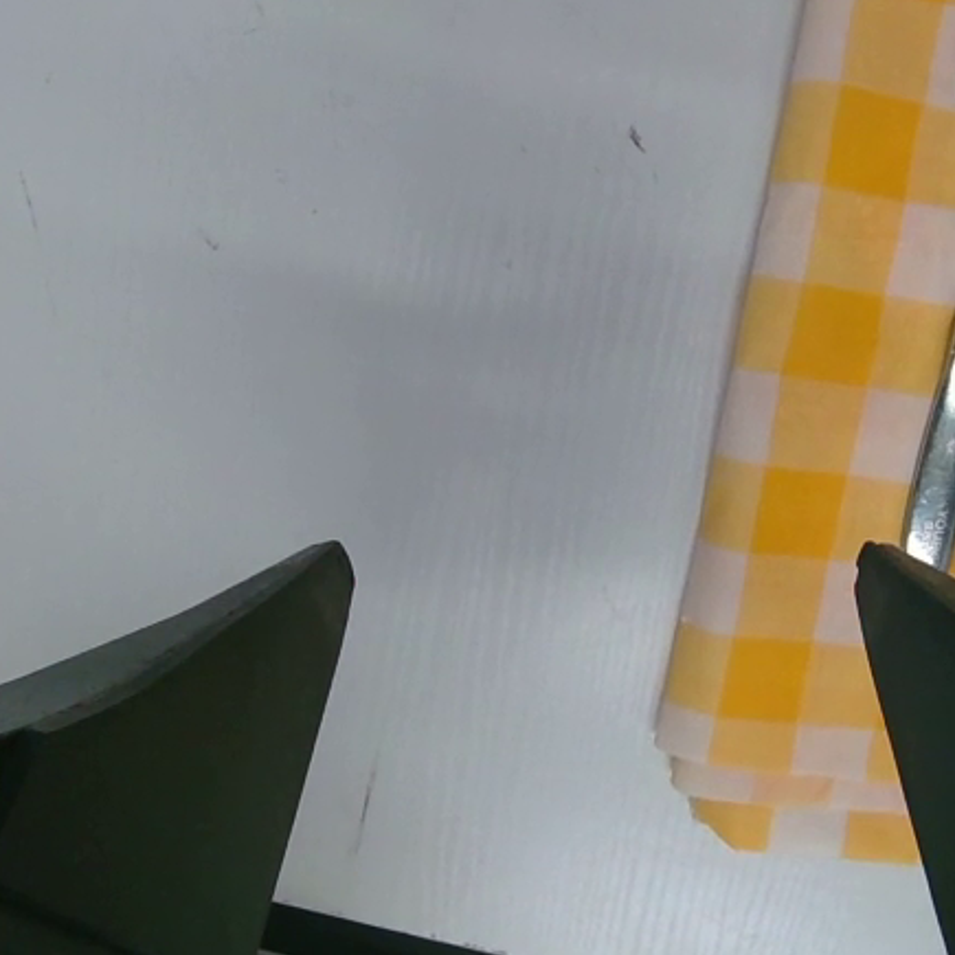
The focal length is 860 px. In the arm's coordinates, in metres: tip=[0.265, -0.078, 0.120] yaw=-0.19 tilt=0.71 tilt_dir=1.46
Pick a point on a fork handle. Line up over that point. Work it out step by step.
Fork handle: at (947, 448)
Where the gripper would land: (627, 459)
Offset right in the image ≈ 0.090 m
Offset up in the image ≈ 0.005 m
Image right, in the arm's axes = (cos(yaw), sin(yaw)) = (cos(-0.19), sin(-0.19)) = (0.982, -0.189)
Image up, in the arm's axes = (-sin(yaw), cos(yaw)) = (0.189, 0.982)
Move = offset right * image right + offset up * image up = 0.090 * (0.982, -0.189) + 0.005 * (0.189, 0.982) = (0.089, -0.012) m
Goal = tip + move = (0.265, -0.078) + (0.089, -0.012) = (0.354, -0.090) m
Distance to move = sqrt(0.089^2 + (-0.012)^2) = 0.090 m
Lined up already (within 0.02 m)? 0.090 >= 0.02, so no
